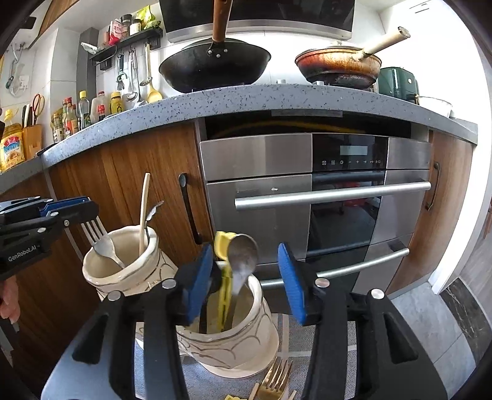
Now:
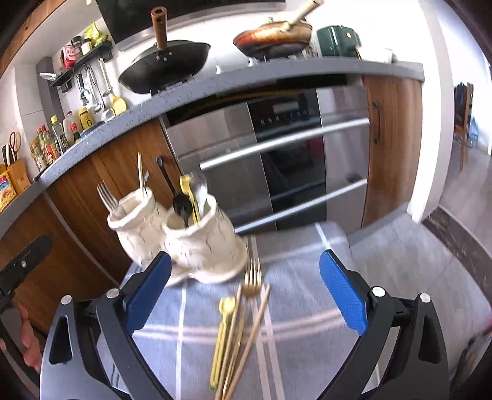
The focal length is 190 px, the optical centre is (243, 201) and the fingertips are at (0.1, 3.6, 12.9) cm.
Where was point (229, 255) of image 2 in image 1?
[255, 357]
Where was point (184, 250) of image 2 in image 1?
[191, 348]
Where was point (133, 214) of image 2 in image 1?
[120, 277]
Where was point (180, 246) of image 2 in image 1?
[188, 344]
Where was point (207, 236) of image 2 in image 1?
[236, 342]
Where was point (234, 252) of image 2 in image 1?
[263, 353]
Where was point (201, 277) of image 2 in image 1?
[208, 367]
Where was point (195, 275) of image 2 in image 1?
[199, 362]
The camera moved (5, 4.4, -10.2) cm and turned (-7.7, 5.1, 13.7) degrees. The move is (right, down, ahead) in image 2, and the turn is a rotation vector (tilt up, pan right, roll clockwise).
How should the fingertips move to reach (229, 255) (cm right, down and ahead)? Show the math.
In image 1: (255, 357)
Lens distortion: too large to triangulate
Estimated depth ≈ 25.3 cm
Right of the camera ≈ -2.0 cm
Down from the camera ≈ 7.4 cm
Offset = (right, down, depth) - fingertips = (-2.0, 7.4, 25.3) - (0.1, 3.6, 12.9) = (-2.1, 3.8, 12.4) cm
Between the fingers? no
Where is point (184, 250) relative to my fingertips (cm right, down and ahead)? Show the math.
In image 1: (191, 348)
Lens distortion: too large to triangulate
Estimated depth ≈ 22.2 cm
Right of the camera ≈ -7.4 cm
Down from the camera ≈ 6.0 cm
Offset = (right, down, depth) - fingertips = (-7.4, 6.0, 22.2) - (0.1, 3.6, 12.9) = (-7.5, 2.4, 9.3) cm
Between the fingers? no
